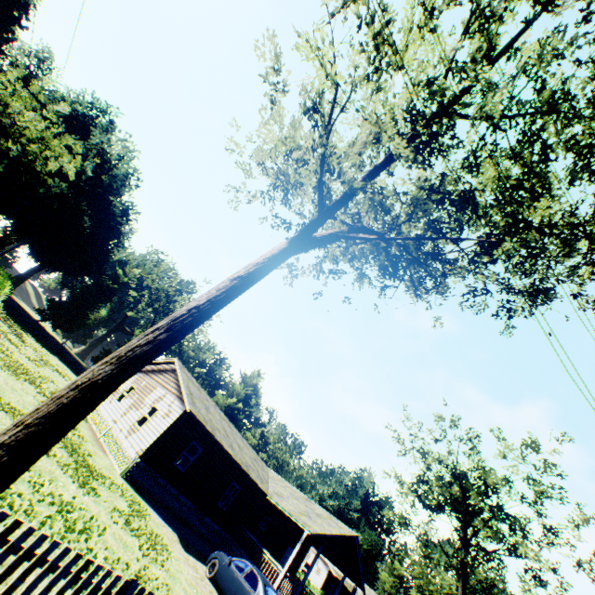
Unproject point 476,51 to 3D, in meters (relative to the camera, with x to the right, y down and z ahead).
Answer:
(5.15, -7.08, 8.56)

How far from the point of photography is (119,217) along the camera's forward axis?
63.2 m

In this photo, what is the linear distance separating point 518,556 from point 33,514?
106 feet

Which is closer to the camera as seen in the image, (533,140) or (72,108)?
(533,140)

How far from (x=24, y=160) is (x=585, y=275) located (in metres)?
54.4

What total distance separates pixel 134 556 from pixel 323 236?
38.2ft

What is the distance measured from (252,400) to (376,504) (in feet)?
115

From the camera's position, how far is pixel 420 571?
217 ft

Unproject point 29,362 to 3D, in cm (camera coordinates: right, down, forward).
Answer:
(-1920, 463, 2130)

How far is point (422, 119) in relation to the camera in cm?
829

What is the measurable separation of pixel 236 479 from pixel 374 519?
5315 cm

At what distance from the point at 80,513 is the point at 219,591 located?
8.96 meters

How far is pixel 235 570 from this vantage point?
43.0ft

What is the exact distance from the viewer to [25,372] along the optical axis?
1733 cm

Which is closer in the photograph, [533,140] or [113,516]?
[533,140]

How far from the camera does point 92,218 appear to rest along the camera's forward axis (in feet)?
183

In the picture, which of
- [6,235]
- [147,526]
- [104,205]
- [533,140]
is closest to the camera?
[533,140]

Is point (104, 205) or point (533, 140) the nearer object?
point (533, 140)

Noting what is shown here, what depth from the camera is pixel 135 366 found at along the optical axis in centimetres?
585

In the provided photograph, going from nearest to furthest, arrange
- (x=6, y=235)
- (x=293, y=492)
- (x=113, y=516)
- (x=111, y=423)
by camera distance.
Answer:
(x=113, y=516), (x=111, y=423), (x=293, y=492), (x=6, y=235)

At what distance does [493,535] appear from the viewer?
24.0 meters

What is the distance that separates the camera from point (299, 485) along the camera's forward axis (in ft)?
215

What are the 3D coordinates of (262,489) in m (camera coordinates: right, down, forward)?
(-2.48, 13.63, 21.12)
